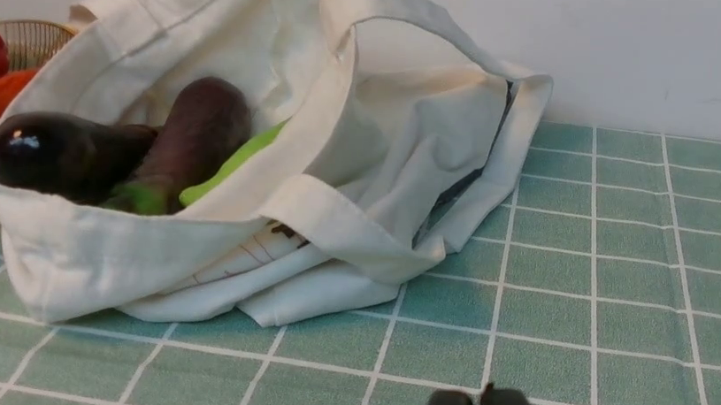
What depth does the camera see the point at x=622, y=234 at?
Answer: 45.0 centimetres
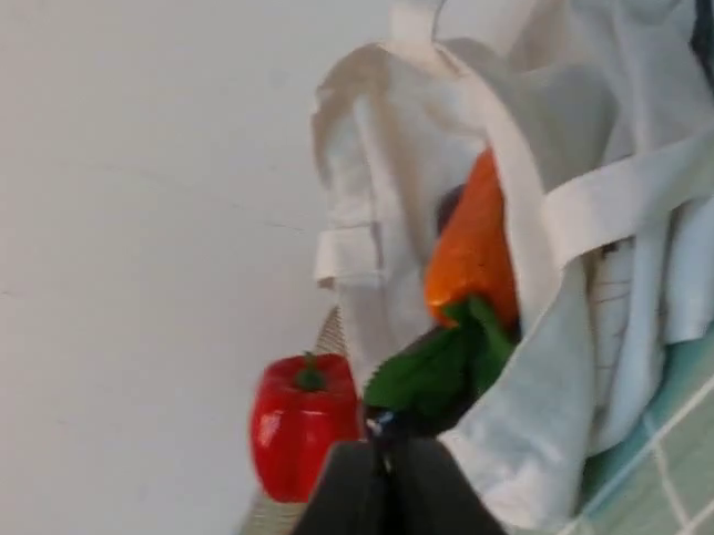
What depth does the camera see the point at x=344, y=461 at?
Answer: 11.1 centimetres
